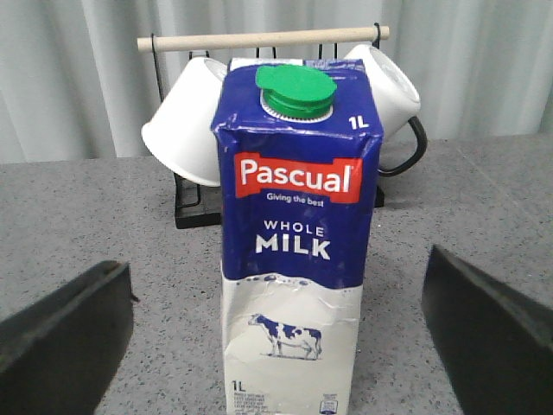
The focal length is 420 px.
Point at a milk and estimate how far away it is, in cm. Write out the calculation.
Pixel: (298, 176)
Edge pixels: (223, 237), (367, 237)
Size in pixels = 367 - 223 = 144 px
Actual size ≈ 6.6 cm
Depth = focal length × actual size / size in pixels = 420 × 6.6 / 144 = 19.2 cm
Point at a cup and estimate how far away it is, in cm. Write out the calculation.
Pixel: (177, 136)
Edge pixels: (180, 175), (186, 66)
Size in pixels = √((186 - 180)² + (175 - 66)²) = 109 px
Actual size ≈ 9.6 cm
Depth = focal length × actual size / size in pixels = 420 × 9.6 / 109 = 37.0 cm
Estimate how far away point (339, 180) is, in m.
0.18
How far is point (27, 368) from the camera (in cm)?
7.0
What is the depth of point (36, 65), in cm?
51.8
